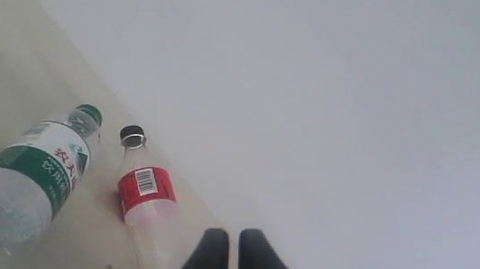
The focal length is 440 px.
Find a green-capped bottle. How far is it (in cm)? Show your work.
Position in the image: (26, 185)
Edges: (1, 150), (55, 216)
Apparent span = √((55 − 1)² + (216 − 150)²) = 85 px
Actual span ≈ 6.3 cm
Depth = focal length × actual span / apparent span = 440 × 6.3 / 85 = 32.6 cm
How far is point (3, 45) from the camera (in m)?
0.49
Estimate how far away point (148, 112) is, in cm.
69.1
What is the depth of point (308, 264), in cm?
83.9
